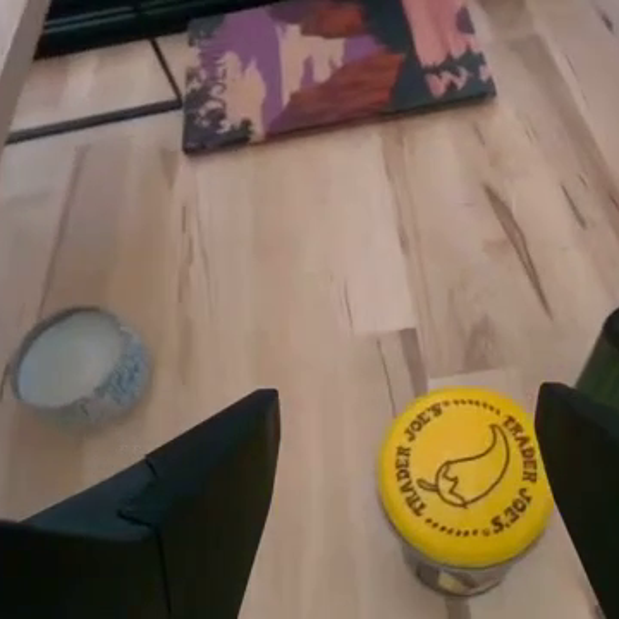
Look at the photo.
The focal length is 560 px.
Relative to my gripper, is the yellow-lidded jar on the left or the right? right
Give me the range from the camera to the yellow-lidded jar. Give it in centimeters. approximately 14.3 cm
